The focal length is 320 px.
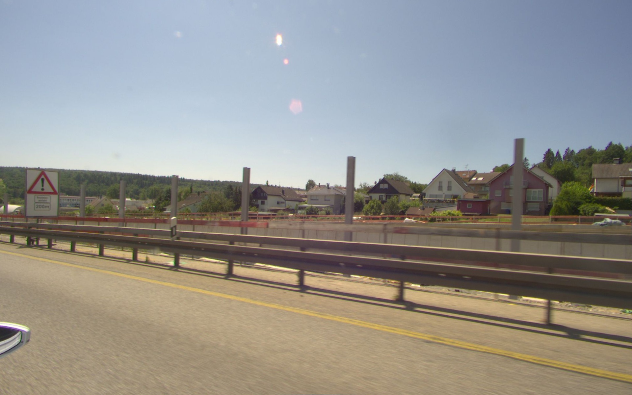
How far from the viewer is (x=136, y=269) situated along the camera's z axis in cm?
786

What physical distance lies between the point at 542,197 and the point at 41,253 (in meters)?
75.9

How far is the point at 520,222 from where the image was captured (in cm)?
851

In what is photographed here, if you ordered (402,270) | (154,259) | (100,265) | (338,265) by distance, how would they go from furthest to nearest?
(338,265)
(402,270)
(154,259)
(100,265)

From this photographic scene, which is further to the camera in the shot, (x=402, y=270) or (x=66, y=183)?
(x=402, y=270)

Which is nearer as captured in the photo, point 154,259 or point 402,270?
point 154,259

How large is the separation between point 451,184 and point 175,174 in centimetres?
7130

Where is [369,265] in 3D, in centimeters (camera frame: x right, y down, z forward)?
(537, 610, 3289)

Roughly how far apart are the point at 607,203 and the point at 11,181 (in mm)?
76952

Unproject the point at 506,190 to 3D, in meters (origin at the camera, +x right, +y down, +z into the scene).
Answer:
(39.70, -2.60, 67.67)

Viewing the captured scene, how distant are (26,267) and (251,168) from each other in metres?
8.00

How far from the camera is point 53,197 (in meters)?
14.3

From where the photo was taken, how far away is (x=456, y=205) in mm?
62873

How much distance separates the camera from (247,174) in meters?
13.9

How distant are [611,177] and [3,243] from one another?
302 feet

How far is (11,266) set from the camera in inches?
323

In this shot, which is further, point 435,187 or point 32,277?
point 435,187

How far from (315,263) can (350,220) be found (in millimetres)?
25734

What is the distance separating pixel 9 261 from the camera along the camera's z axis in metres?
8.93

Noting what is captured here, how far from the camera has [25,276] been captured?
7027 mm

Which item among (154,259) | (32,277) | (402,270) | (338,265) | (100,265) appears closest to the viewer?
(32,277)

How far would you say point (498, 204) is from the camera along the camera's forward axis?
2711 inches

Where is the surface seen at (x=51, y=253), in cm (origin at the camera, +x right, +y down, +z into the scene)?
(-866, 158, 1058)
